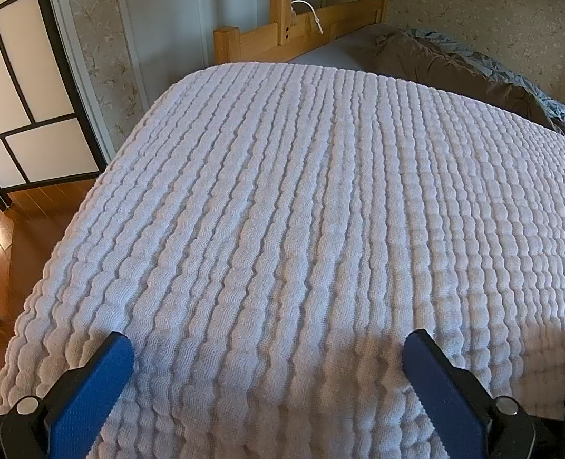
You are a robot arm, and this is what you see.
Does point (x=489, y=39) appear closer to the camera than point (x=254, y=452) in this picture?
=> no
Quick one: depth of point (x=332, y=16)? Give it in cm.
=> 114.1
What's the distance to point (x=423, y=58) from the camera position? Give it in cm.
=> 94.9
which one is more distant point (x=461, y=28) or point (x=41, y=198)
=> point (x=461, y=28)
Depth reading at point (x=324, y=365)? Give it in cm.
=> 10.9
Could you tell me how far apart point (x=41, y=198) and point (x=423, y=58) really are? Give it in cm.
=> 158.2
